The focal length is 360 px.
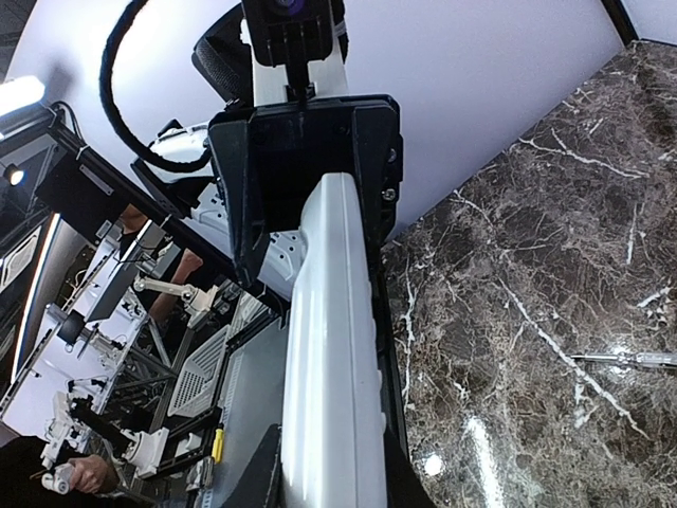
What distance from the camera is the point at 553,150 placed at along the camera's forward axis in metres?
0.491

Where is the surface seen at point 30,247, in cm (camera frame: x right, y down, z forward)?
(-395.4, -10.3, 368.4)

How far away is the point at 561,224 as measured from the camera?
1.326 ft

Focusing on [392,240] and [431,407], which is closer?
[431,407]

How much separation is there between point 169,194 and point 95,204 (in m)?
0.495

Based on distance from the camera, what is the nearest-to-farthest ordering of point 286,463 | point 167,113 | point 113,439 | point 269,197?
point 286,463, point 269,197, point 167,113, point 113,439

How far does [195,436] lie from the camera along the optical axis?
77.1cm

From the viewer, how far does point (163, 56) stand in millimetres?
561

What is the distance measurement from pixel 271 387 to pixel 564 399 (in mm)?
558

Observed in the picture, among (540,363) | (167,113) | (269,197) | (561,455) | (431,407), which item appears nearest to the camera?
(269,197)

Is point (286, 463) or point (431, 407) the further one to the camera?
point (431, 407)

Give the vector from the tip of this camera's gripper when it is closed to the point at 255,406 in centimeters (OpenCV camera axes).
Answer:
(-15.0, 25.9, 59.5)

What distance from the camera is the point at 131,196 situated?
73.0 cm

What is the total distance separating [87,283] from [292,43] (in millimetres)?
4144

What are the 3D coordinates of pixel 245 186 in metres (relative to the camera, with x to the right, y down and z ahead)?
(-0.033, -0.027, 0.140)

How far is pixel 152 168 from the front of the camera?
1.486ft

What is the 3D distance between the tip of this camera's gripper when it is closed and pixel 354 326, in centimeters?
3.7

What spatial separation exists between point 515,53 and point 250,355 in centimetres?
88.8

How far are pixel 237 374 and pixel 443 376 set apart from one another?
23.54 inches

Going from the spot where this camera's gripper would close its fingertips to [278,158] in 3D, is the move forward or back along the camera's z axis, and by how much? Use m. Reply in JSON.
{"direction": "forward", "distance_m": 0.085}

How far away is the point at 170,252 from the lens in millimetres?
915

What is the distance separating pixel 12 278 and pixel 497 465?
5228mm

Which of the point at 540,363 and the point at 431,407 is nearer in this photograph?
the point at 540,363

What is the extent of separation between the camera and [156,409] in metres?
3.174

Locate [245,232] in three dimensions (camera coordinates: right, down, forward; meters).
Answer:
(-0.030, -0.008, 0.130)

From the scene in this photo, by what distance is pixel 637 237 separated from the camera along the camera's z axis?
300mm

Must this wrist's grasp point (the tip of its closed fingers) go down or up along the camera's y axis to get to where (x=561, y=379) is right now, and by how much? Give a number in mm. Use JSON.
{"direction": "down", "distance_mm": 70}
